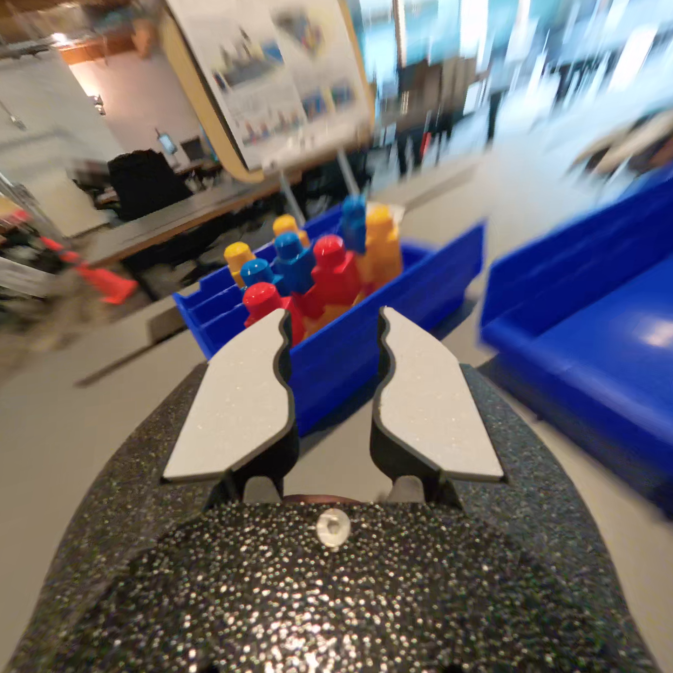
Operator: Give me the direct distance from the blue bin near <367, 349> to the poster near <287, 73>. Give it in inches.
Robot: 21 inches or so.
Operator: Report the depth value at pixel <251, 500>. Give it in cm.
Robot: That's 6 centimeters.
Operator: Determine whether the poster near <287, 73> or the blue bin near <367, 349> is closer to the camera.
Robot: The blue bin, I think.
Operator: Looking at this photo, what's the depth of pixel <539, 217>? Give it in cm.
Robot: Pixel <539, 217> sits about 43 centimeters away.
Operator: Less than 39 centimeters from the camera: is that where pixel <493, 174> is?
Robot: No
